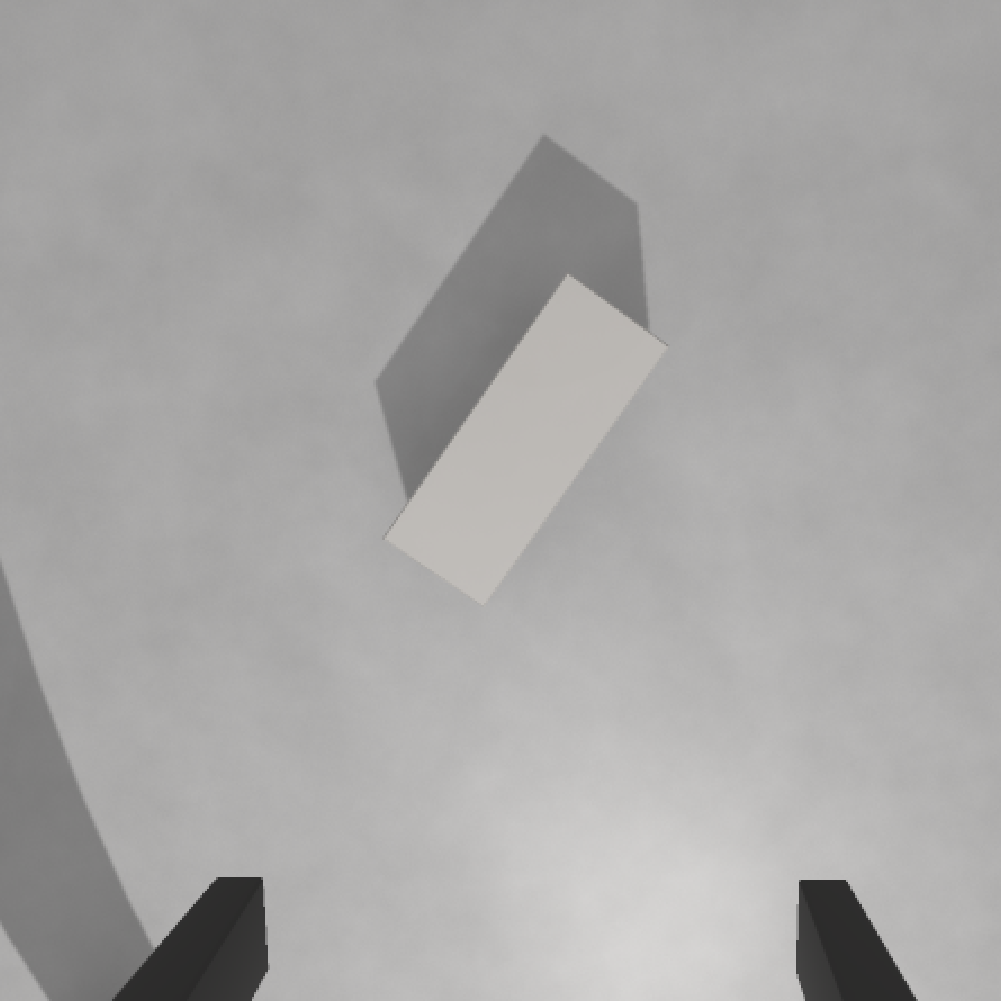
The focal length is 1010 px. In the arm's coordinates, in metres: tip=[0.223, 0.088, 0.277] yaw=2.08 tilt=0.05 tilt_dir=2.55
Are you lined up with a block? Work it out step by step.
Block: at (525, 439)
Where the gripper would land: (548, 546)
Offset right in the picture ~ -0.007 m
Offset up in the picture ~ 0.052 m
Picture right, in the arm's axes = (cos(yaw), sin(yaw)) = (cos(2.08), sin(2.08)) = (-0.487, 0.873)
Picture up, in the arm's axes = (-sin(yaw), cos(yaw)) = (-0.873, -0.487)
Move = offset right * picture right + offset up * picture up = -0.007 * (-0.487, 0.873) + 0.052 * (-0.873, -0.487) = (-0.042, -0.031) m
New position = tip + move = (0.223, 0.088) + (-0.042, -0.031) = (0.181, 0.057) m
Distance to move = sqrt((-0.042)**2 + (-0.031)**2) = 0.052 m
Lined up (within 0.02 m)? 0.052 >= 0.02, so no
